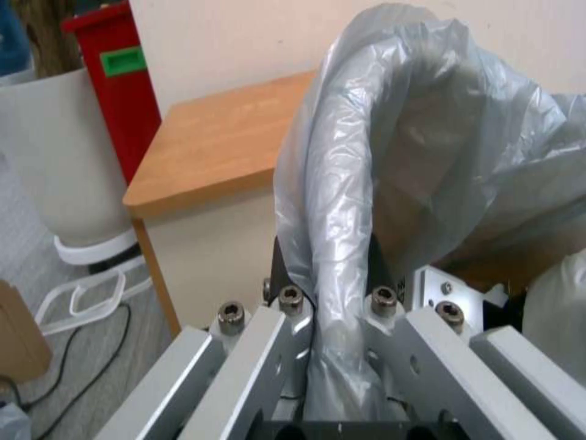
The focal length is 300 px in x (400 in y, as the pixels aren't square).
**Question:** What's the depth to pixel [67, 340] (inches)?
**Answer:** Roughly 32.3 inches.

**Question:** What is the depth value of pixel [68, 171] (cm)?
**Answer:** 82.6 centimeters, roughly.

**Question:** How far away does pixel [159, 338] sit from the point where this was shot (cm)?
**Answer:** Depth: 78.3 centimeters.

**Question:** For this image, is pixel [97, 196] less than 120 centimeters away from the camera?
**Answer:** Yes

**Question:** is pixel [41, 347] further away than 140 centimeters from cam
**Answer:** No

